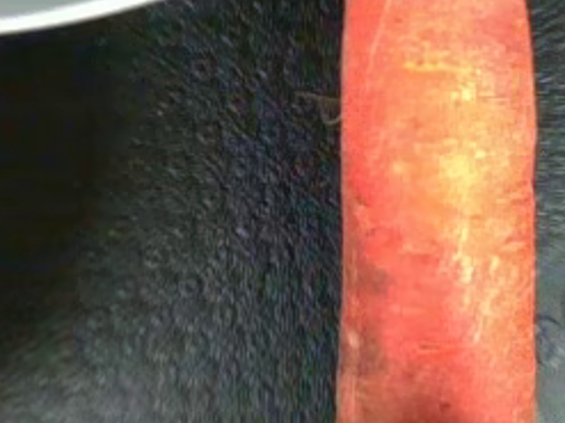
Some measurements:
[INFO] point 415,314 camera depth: 8.2 centimetres
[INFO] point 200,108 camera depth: 11.8 centimetres
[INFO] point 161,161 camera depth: 11.9 centimetres
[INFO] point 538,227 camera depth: 11.5 centimetres
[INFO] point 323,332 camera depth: 12.1 centimetres
